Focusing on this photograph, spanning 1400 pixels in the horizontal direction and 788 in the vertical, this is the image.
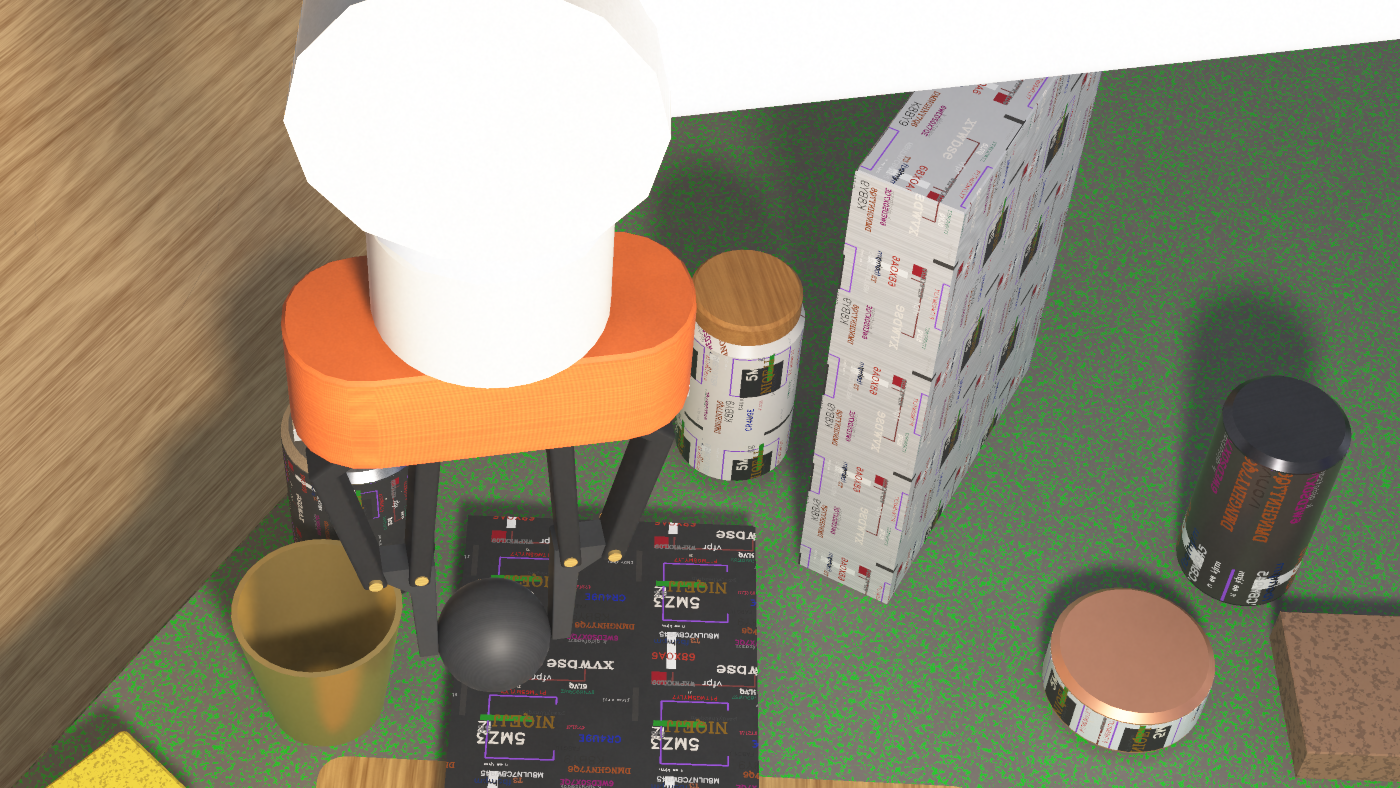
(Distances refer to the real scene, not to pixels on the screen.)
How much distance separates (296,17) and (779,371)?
384 mm

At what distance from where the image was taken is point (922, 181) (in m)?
1.038

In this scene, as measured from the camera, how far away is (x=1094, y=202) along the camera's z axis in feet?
4.799

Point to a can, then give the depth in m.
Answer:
(1262, 489), 1.185 m

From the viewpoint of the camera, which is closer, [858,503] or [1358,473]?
[858,503]

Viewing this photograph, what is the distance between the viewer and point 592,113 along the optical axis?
558mm

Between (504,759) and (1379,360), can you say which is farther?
(1379,360)

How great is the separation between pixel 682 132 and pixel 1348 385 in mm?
440

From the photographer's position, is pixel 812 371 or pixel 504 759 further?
pixel 812 371

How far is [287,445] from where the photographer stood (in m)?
1.160

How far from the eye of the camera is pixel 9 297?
1249 millimetres

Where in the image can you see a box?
(936, 311)

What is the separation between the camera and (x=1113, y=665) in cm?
118.9

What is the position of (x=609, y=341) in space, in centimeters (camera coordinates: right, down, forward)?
(-2.6, -1.5, 67.7)

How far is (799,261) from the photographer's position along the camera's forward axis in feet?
4.640

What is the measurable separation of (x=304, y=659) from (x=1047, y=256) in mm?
452

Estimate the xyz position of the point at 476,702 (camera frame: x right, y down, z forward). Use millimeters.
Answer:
(-112, 155, 1168)

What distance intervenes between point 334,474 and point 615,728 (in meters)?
0.474

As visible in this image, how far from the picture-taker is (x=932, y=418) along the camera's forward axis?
1152 millimetres
